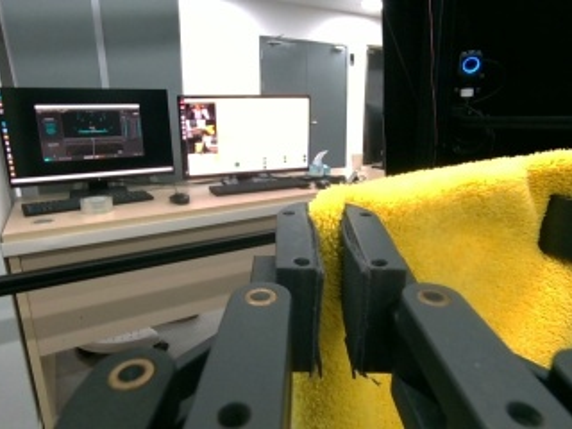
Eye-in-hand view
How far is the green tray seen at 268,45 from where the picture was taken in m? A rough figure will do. This image doesn't seem to have a green tray in it.
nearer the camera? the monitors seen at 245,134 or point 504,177 Point 504,177 is closer to the camera.
